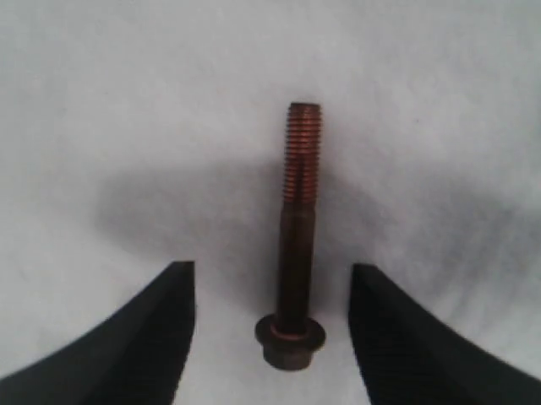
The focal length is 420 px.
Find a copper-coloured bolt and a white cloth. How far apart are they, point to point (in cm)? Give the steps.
Copper-coloured bolt: pixel (297, 228), depth ≈ 10.9 cm
White cloth: pixel (127, 101), depth ≈ 12.3 cm
Offset across the image ≈ 6.1 cm
Depth offset = 12.3 - 10.9 = 1.4 cm
Straight-line distance = √(offset across the image² + depth offset²) = √(6.1² + 1.4²) = 6.3 cm
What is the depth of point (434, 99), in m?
0.10
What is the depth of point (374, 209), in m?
0.11
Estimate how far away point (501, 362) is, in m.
0.07
